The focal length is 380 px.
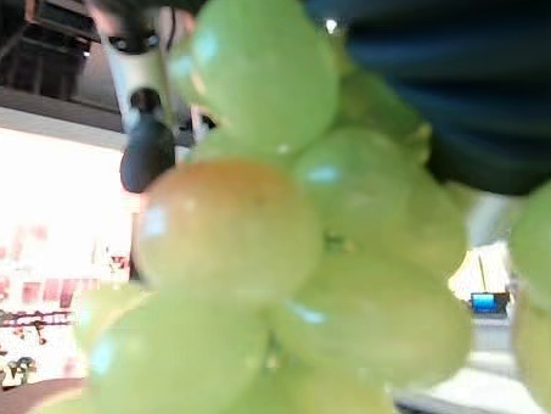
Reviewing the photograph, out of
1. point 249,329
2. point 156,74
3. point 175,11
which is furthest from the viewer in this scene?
point 156,74

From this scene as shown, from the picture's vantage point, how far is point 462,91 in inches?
2.21

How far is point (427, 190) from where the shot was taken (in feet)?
0.223

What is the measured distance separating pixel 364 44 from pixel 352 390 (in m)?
0.054

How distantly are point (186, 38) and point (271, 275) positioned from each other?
48 mm

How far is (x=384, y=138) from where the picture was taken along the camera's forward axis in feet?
0.221

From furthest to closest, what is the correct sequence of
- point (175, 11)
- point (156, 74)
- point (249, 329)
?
point (156, 74)
point (175, 11)
point (249, 329)

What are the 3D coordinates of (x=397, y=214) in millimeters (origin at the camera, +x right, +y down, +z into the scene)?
(20, 1, 65)

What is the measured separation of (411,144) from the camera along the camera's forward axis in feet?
0.231

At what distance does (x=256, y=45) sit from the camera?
0.201ft

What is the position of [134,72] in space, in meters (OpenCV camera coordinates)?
(-0.040, -0.039, 0.106)

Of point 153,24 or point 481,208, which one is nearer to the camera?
point 481,208

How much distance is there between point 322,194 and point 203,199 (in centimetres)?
2.1

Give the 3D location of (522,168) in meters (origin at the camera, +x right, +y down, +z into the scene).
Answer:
(0.039, -0.006, 0.064)

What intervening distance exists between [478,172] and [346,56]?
30 millimetres

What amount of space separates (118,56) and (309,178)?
0.072 m

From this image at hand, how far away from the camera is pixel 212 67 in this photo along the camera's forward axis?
0.211 feet

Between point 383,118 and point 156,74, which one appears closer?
point 383,118

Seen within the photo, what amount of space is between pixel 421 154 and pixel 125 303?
0.060 m

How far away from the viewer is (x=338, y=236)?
65mm

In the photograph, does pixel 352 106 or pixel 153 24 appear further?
pixel 153 24

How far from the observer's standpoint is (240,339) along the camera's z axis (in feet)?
0.192

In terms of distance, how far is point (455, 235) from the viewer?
70 millimetres
